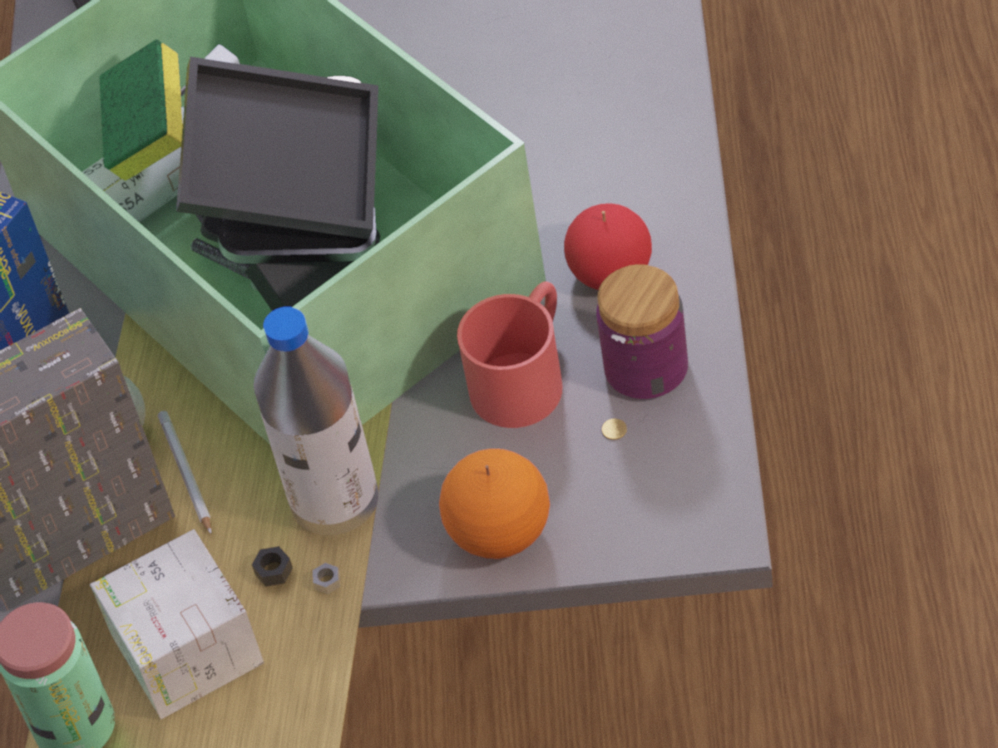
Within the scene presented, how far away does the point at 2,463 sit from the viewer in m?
1.94

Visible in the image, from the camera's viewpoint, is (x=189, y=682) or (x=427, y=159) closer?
(x=189, y=682)

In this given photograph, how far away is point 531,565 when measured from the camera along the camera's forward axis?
202.9 cm

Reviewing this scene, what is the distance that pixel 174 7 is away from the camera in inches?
89.38

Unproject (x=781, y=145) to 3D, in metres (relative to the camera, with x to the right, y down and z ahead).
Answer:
(0.340, -0.276, 3.248)

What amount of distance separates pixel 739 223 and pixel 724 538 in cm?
120.0

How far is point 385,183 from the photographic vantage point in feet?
7.46

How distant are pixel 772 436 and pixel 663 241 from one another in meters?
0.82

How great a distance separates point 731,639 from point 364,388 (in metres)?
0.86

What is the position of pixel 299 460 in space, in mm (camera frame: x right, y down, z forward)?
(-147, 63, 1987)

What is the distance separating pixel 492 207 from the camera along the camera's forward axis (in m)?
2.08

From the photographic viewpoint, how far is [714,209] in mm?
2221

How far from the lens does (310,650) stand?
78.87 inches

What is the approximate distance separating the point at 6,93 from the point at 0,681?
918mm

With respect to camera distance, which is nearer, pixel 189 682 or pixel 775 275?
pixel 189 682

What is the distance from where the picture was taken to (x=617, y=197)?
7.353 ft

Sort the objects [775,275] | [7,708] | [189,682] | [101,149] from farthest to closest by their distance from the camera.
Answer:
1. [775,275]
2. [7,708]
3. [101,149]
4. [189,682]
